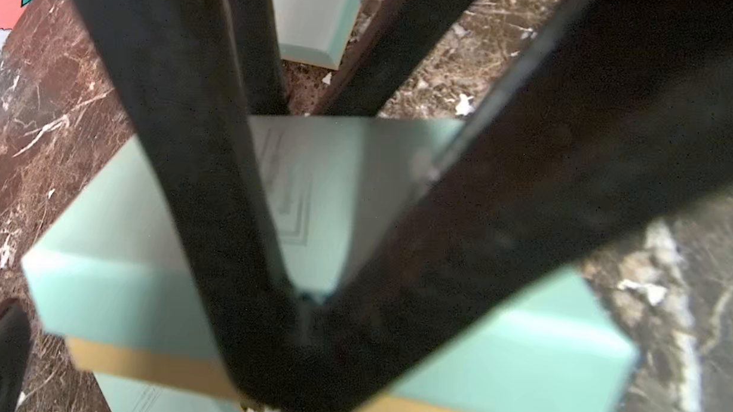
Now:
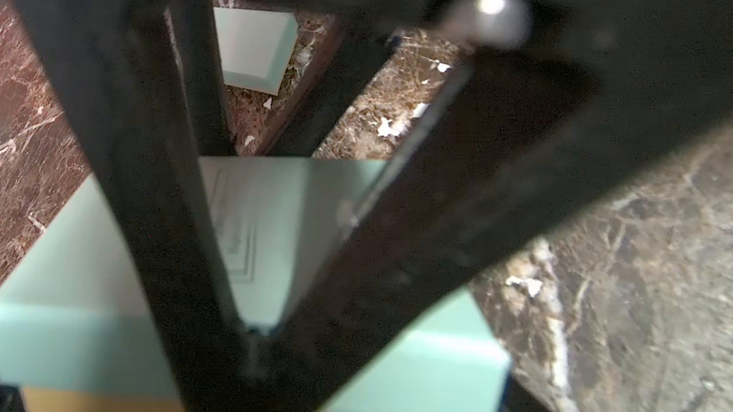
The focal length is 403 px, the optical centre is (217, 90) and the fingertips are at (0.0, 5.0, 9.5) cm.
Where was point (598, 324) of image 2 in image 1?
out of view
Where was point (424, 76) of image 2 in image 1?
[513, 47]
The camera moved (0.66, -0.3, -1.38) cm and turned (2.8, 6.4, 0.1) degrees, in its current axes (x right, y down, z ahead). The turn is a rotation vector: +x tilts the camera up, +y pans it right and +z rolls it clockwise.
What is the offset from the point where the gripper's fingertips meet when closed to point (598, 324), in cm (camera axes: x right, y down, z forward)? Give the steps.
In image 1: out of view, so can't triangulate
Estimated depth ≈ 17.0 cm
Right of the camera ≈ 16.1 cm
Down from the camera ≈ 9.3 cm
Offset = (right, down, depth) - fingertips = (16.1, 9.3, 17.0) - (0.0, 5.0, 9.5) = (16.1, 4.3, 7.5) cm
Between the fingers? no
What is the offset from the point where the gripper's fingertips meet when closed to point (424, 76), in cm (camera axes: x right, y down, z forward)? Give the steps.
In image 1: (513, 47)
Lens distortion: small
Corrected for the turn = (513, 47) rotated by (-2.8, -6.4, -0.1) degrees = (448, 69)
Disparity in x = 448 - 424 = 24 px
Pixels from centre = 448 - 217 = 231 px
Depth = (focal length · move right - pixels from centre · move ahead) / disparity = (403 · 0.66 - 231 · (-1.38)) / 24 = (265.98 - (-318.78)) / 24 = 584.76 / 24 = 24.4 cm
Right of the camera = (x - centre x) · depth / focal length = (424 - 217) · 24.4 / 403 = 12.5 cm
Down from the camera = (y - centre y) · depth / focal length = (76 - 90) · 24.4 / 403 = -0.8 cm
Offset = (right, down, depth) - fingertips = (12.5, -0.8, 24.4) - (0.0, 5.0, 9.5) = (12.5, -5.8, 14.9) cm
Between the fingers? no
